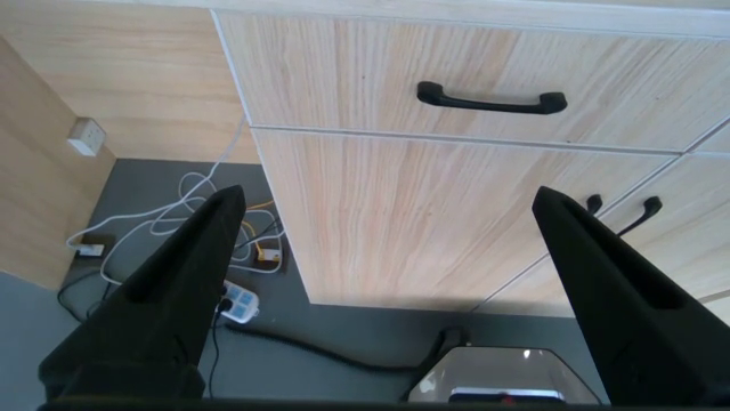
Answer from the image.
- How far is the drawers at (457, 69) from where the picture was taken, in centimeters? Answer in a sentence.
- From the lens, the drawers at (457, 69) is about 29.9 cm away.
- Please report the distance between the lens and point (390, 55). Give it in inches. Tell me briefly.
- Looking through the camera, point (390, 55) is about 11.2 in away.
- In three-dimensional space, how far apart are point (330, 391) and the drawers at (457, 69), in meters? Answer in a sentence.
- In the real scene, point (330, 391) and the drawers at (457, 69) are separated by 0.861 m, point to point.
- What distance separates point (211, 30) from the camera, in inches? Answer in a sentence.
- In this image, the depth of point (211, 30) is roughly 31.4 in.
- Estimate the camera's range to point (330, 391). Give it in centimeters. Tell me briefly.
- The distance from the camera to point (330, 391) is 93.1 cm.
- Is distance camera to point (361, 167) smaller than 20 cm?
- Nope
